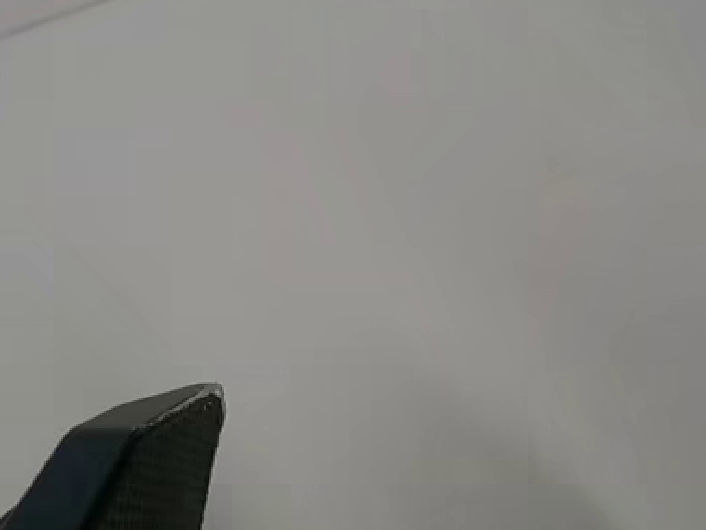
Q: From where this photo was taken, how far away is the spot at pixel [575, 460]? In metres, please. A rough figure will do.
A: 0.14
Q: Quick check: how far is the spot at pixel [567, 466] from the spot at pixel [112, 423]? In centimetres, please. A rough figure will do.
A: 10
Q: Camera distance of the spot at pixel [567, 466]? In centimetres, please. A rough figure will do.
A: 14
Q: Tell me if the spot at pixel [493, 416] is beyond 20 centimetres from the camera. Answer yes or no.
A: no
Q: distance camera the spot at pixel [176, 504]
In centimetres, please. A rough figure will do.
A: 8
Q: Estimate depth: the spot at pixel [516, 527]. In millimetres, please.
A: 135
